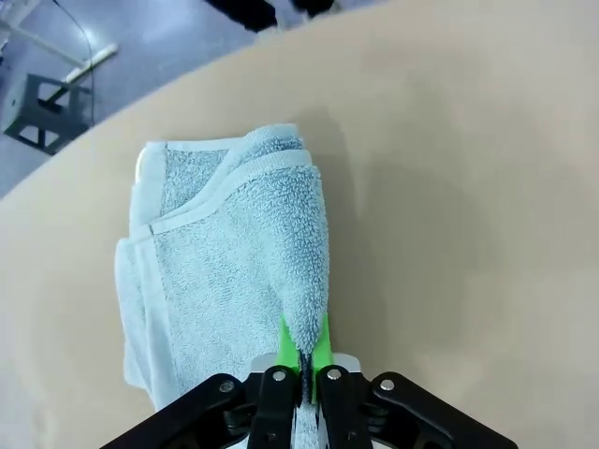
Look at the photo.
larger camera distance point (360, 406) or point (508, 297):
point (508, 297)
lens-to-point (358, 331) distance (inches):
7.4
point (373, 203) range from camera (inches):
7.4
measured depth of point (174, 274) (inches):
7.4
camera depth of point (456, 81) (inches):
6.8
point (143, 28) camera distance (inches):
54.4
point (456, 81) → point (508, 297) length (inches):
5.1
